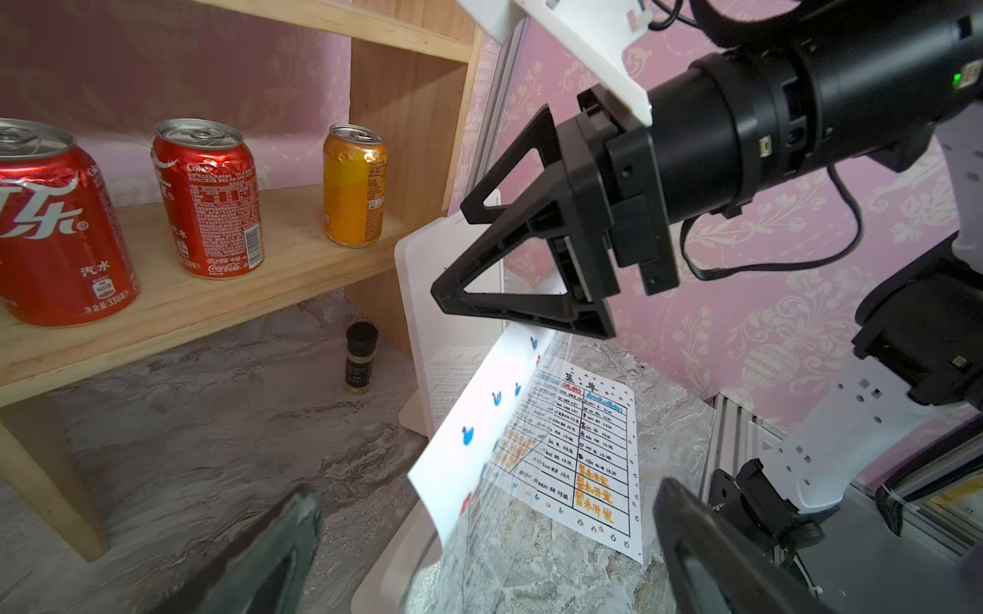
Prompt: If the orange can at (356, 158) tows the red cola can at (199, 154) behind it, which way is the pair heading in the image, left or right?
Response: right

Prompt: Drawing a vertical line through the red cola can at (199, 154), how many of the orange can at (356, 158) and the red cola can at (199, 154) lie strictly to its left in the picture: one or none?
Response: none

